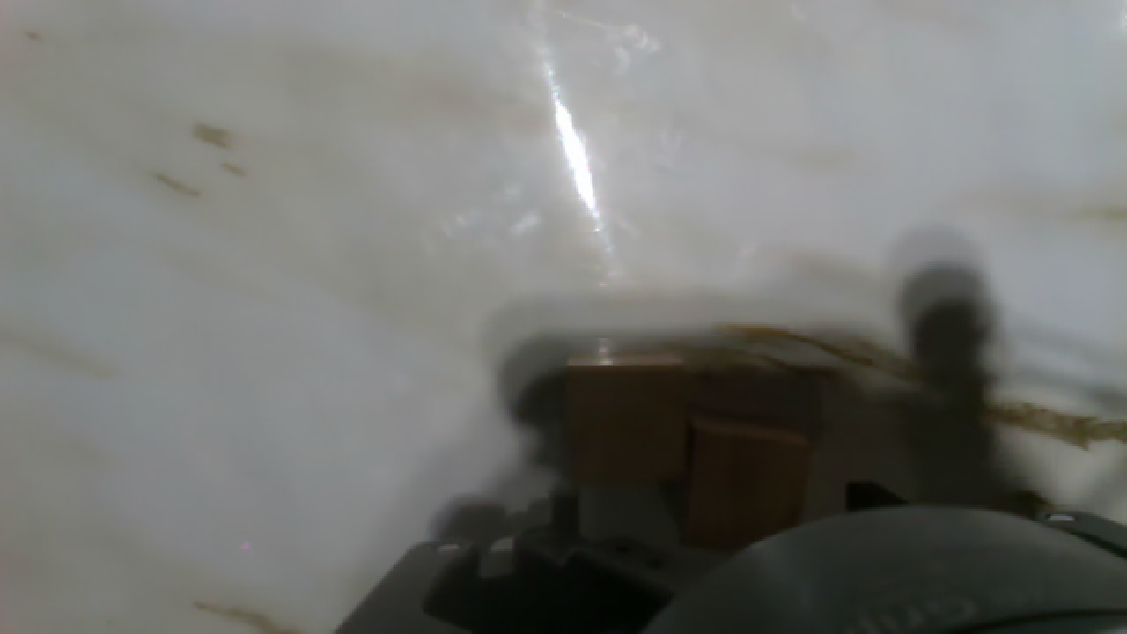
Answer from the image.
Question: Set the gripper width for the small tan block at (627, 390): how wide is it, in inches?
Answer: Maybe 1.2 in.

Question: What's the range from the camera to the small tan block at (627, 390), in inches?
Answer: 7.7 in.

